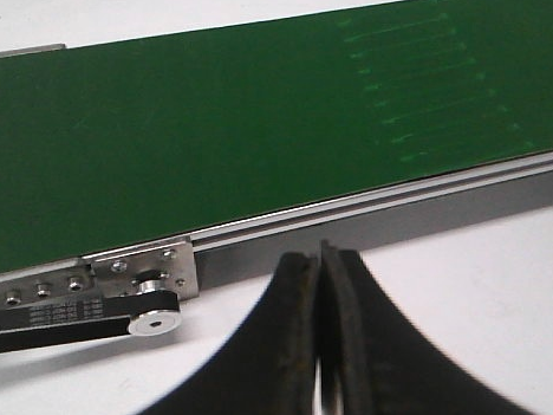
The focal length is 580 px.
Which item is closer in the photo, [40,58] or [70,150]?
[70,150]

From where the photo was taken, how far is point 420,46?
377mm

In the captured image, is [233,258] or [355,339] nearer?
[355,339]

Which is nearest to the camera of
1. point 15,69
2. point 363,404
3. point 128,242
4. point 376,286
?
point 363,404

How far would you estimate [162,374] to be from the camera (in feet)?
1.11

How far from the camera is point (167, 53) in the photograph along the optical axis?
0.37 m

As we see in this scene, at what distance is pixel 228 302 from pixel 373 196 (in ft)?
0.36

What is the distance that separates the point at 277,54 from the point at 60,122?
137 mm

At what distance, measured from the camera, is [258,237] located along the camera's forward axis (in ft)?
1.05

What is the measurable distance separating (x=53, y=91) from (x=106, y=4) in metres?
0.18

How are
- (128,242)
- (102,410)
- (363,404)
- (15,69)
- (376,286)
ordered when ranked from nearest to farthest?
1. (363,404)
2. (376,286)
3. (128,242)
4. (102,410)
5. (15,69)

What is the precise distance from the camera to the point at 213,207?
0.31 m

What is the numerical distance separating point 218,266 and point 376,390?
0.992ft

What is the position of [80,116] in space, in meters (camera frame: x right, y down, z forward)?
(-0.113, -0.053, 0.344)

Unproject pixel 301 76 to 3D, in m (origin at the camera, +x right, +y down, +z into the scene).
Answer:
(0.016, -0.083, 0.362)

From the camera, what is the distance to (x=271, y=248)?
373 mm

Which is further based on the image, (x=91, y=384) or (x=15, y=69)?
(x=15, y=69)

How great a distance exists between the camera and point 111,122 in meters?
0.34

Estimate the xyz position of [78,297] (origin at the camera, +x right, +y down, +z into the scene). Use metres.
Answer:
(-0.100, 0.045, 0.311)

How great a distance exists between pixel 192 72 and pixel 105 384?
0.612 ft

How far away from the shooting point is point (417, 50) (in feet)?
1.23

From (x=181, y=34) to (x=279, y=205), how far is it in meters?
0.15

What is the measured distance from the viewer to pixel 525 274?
366 mm
